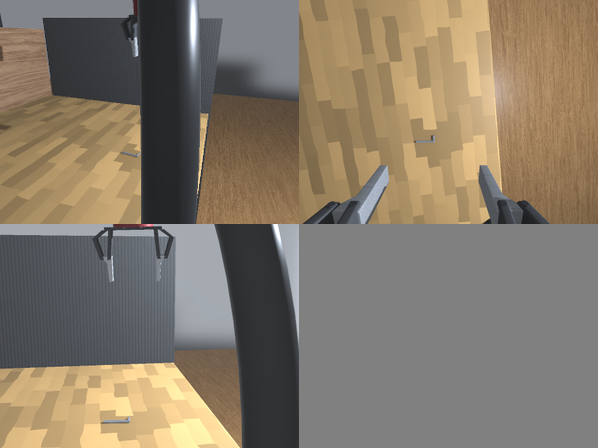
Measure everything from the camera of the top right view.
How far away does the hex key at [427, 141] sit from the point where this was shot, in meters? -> It's 0.447 meters away.
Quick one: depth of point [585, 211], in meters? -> Its depth is about 1.512 meters.
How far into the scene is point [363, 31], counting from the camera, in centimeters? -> About 41.0 centimeters.
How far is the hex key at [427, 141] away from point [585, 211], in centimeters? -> I'd say 197.6 centimeters.
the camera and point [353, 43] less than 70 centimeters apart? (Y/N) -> Y
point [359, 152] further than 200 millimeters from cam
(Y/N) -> Y
